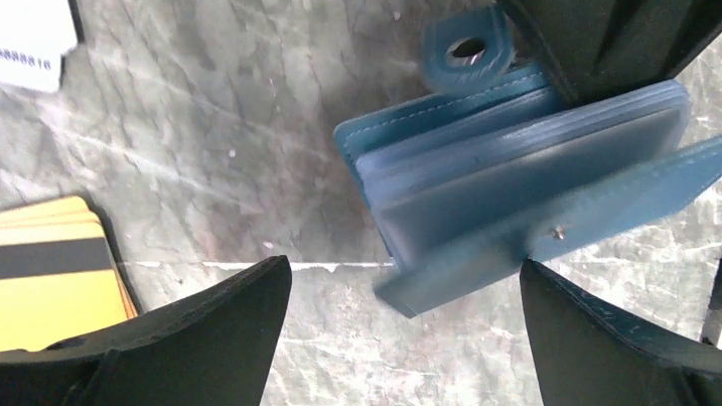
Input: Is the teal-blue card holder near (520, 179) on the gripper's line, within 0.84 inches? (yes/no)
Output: no
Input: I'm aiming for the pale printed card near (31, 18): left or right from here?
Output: left
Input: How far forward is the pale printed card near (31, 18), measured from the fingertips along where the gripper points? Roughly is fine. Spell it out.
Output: two inches
